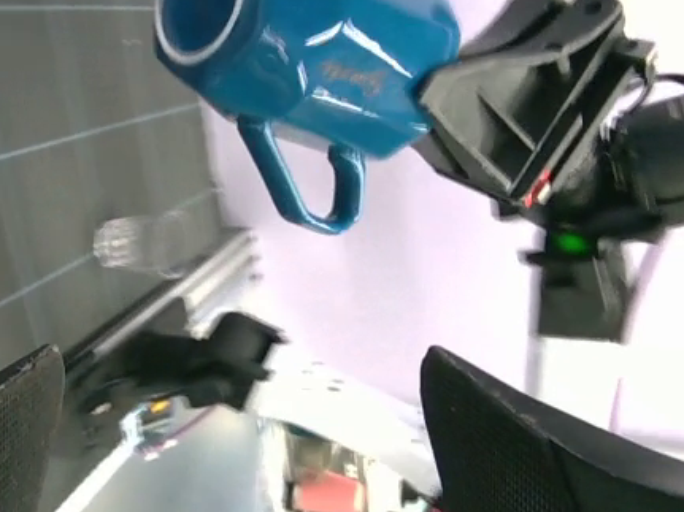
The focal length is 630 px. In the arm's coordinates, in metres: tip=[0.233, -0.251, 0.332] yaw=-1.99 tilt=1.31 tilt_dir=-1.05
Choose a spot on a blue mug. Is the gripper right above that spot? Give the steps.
Blue mug: pixel (299, 45)
Going straight down, the gripper lands: left of the image
Gap right in the image ≈ 0.059 m
Gap up in the image ≈ 0.096 m
Image right, in the arm's axes = (cos(yaw), sin(yaw)) = (cos(-1.99), sin(-1.99)) = (-0.407, -0.913)
Image up, in the arm's axes = (-sin(yaw), cos(yaw)) = (0.913, -0.407)
Move = gap right × image right + gap up × image up = 0.059 × (-0.407, -0.913) + 0.096 × (0.913, -0.407) = (0.064, -0.093) m
Goal = tip + move = (0.233, -0.251) + (0.064, -0.093) = (0.297, -0.344) m
Length of the move = √(0.064² + (-0.093)²) = 0.113 m
Lined up (within 0.02 m)? 0.113 ≥ 0.02, so no
